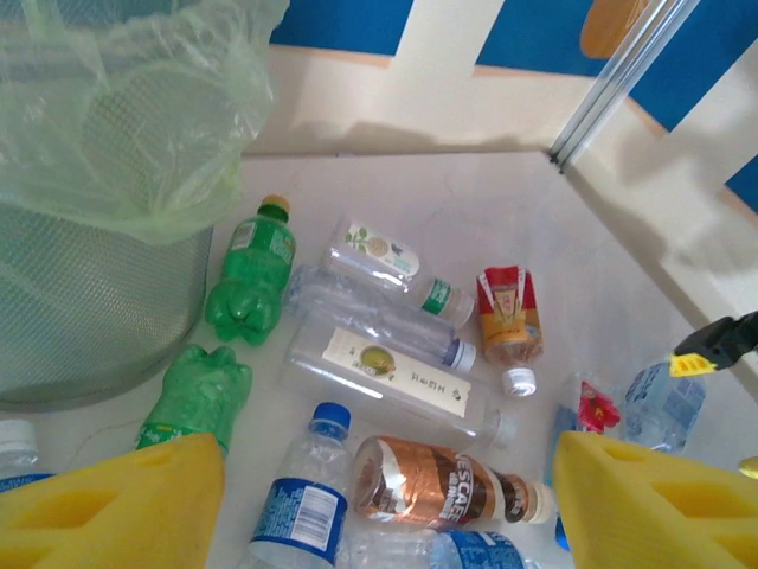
To push the green bottle at [206, 385] off the nearer of the photo's left and right edges, which side of it do I poke, right or left? -> Right.
If this photo were mirrored side-to-side, on which side of centre would the green bottle at [206, 385] be: right or left? -> Right.
